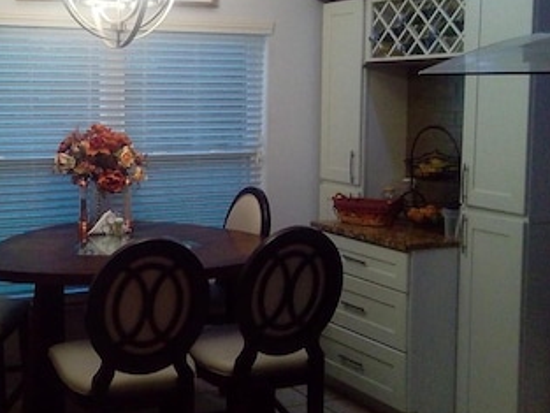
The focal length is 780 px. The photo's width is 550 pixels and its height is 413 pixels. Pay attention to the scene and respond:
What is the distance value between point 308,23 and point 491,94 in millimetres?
1279

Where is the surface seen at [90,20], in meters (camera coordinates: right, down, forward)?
(-0.70, -0.71, 2.90)

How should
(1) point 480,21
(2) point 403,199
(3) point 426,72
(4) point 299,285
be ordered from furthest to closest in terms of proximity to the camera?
(2) point 403,199 > (1) point 480,21 > (4) point 299,285 > (3) point 426,72

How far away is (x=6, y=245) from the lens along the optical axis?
10.2 feet

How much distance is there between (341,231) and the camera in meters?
3.80

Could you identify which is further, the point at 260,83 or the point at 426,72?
the point at 260,83

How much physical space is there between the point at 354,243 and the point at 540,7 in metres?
1.30

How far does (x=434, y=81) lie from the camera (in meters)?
4.04

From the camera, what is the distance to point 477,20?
3.34 metres

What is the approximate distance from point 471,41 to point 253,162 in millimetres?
1317

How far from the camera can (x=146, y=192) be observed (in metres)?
3.90

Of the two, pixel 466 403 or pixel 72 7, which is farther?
pixel 466 403

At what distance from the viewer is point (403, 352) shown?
3.51 meters

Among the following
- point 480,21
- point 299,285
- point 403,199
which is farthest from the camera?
point 403,199

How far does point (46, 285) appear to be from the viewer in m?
2.69

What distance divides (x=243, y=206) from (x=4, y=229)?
3.75ft

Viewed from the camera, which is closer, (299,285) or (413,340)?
(299,285)

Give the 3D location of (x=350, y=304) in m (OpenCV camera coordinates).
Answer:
(0.35, 0.46, 3.83)

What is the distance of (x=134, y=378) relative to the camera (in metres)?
2.55

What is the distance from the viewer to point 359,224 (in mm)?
3870

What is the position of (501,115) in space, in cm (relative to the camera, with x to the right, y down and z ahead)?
(90, -37, 328)

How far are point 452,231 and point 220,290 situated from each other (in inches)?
42.0

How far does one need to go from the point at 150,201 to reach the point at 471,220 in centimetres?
152
